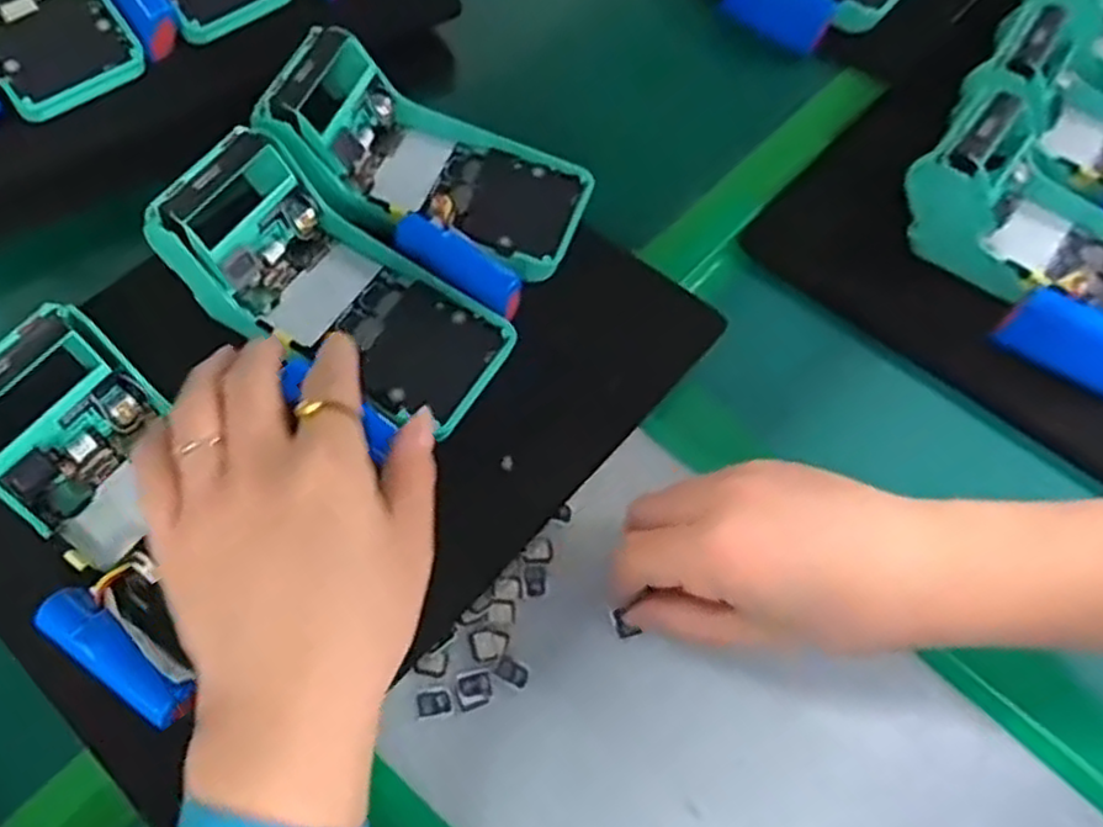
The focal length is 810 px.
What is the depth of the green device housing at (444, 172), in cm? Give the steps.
Edge pixels: (274, 81), (567, 252)
Actual size ≈ 18.1 cm
Size in the image = sqrt((567 - 274)^2 + (252 - 81)^2) = 339 px
Depth = focal length * actual size / size in the image = 810 * 18.1 / 339 = 43.2 cm
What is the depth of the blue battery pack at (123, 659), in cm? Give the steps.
Edge pixels: (48, 598), (183, 717)
Actual size ≈ 6.9 cm
Size in the image = sqrt((183 - 48)^2 + (717 - 598)^2) = 180 px
Depth = focal length * actual size / size in the image = 810 * 6.9 / 180 = 31.1 cm
